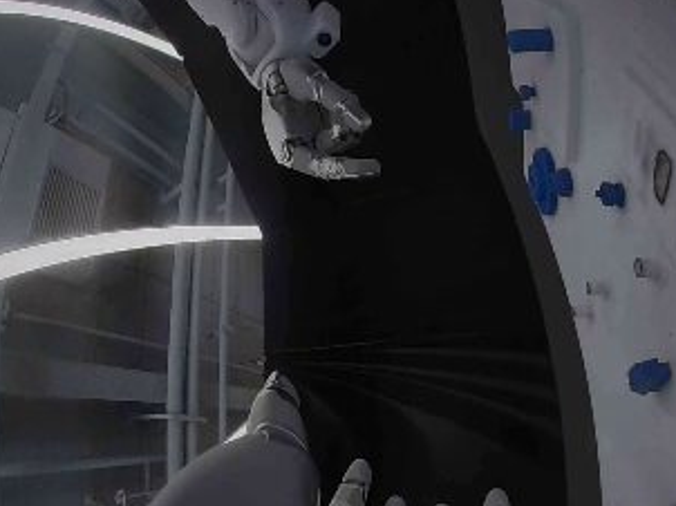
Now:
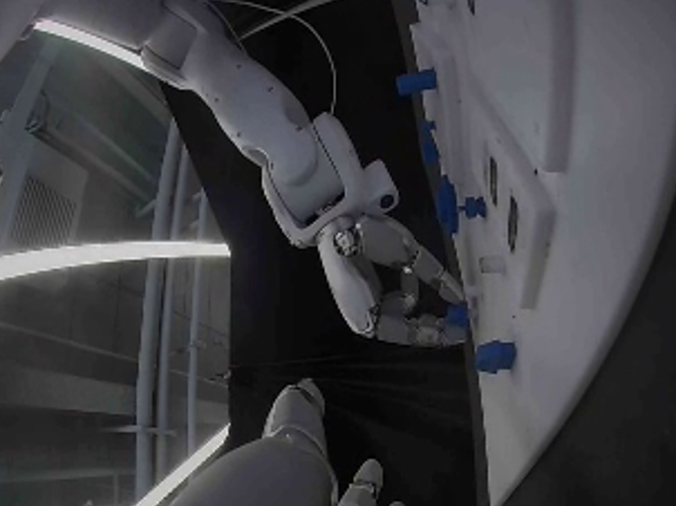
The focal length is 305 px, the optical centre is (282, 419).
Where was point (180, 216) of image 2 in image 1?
[206, 199]
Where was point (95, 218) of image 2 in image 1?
[120, 205]
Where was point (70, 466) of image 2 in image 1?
[101, 456]
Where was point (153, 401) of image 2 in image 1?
[183, 389]
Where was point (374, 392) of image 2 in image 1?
[421, 380]
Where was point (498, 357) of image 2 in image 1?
[655, 378]
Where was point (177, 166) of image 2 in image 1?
[202, 148]
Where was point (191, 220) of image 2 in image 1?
[217, 203]
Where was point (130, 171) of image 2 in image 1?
[154, 157]
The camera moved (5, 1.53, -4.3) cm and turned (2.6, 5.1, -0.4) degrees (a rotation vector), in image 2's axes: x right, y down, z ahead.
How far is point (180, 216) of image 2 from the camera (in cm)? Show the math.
In image 1: (206, 199)
Lens distortion: too large to triangulate
Estimated depth ≈ 228.7 cm
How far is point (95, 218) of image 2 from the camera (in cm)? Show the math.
In image 1: (120, 205)
Lens distortion: too large to triangulate
Estimated depth ≈ 210.6 cm
